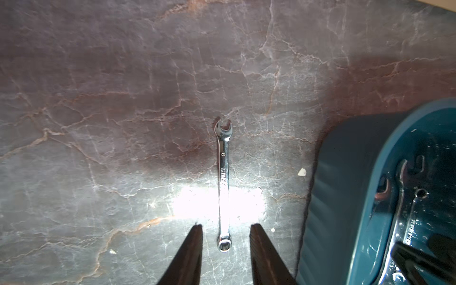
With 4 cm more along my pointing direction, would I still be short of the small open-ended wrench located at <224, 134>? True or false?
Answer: True.
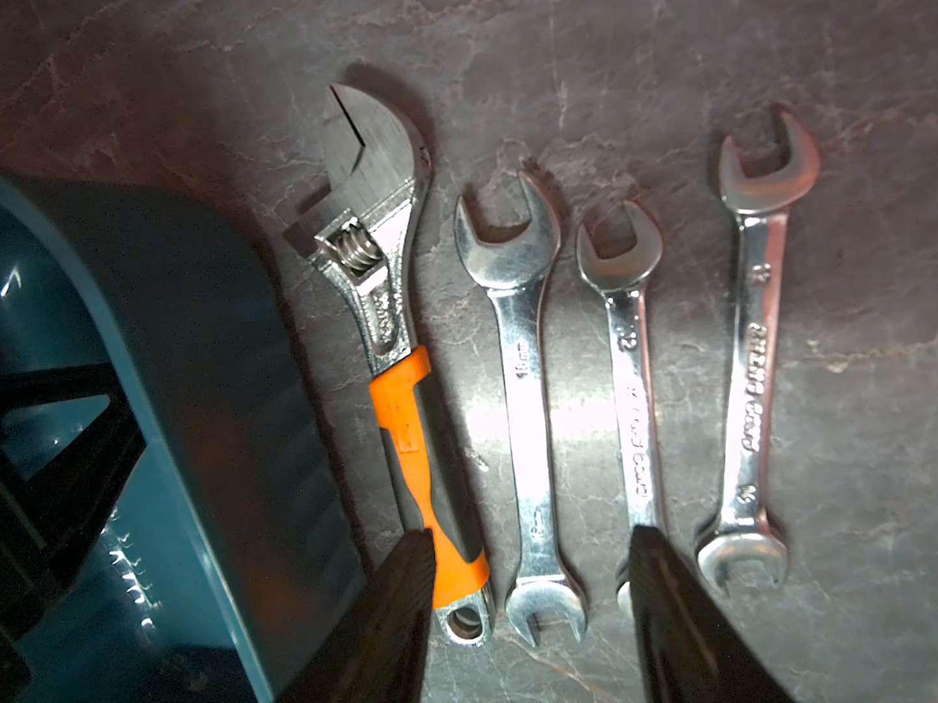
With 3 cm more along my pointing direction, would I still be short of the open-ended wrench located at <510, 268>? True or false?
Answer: True.
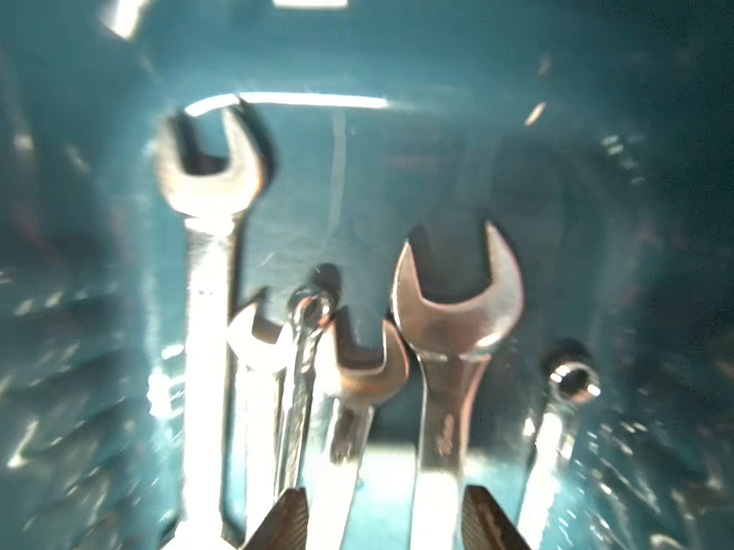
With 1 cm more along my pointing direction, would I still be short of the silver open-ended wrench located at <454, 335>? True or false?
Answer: True.
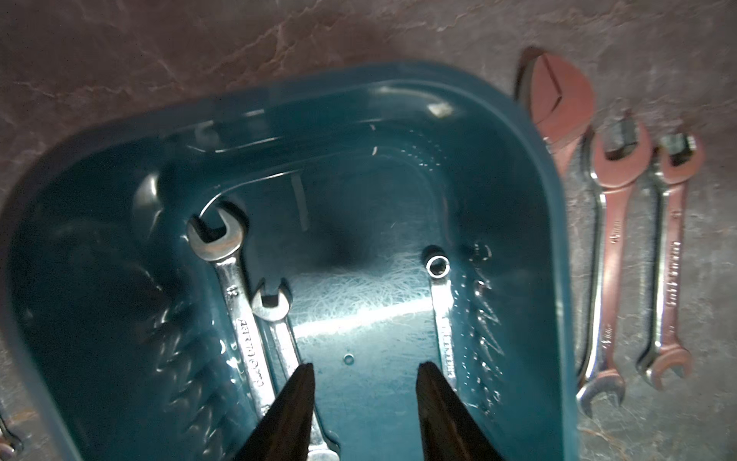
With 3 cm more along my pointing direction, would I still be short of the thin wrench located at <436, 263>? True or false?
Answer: True.
